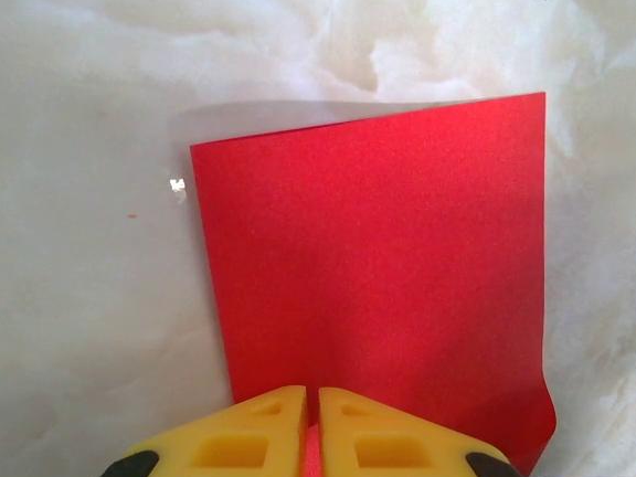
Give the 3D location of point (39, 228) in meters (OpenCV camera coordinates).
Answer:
(-0.042, -0.002, 0.064)

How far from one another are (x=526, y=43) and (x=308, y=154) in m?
0.066

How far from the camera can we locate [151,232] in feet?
0.237

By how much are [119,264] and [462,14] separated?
87 millimetres

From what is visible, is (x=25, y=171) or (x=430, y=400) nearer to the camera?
(x=25, y=171)

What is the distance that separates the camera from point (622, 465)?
0.174m

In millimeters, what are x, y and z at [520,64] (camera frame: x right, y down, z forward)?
(50, -43, 108)

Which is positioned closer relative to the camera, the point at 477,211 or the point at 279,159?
the point at 279,159

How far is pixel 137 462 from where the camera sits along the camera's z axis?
0.197 ft

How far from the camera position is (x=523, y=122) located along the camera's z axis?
111 millimetres

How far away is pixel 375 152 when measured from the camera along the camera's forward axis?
0.091 metres

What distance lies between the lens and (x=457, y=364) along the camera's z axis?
0.114 metres

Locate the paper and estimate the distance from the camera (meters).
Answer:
(383, 267), 0.097 meters

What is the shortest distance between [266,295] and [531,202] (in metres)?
0.078

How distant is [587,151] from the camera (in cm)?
12.7

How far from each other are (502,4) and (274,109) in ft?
0.208

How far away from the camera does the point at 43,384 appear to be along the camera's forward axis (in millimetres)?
68

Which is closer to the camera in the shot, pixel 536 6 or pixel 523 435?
pixel 536 6
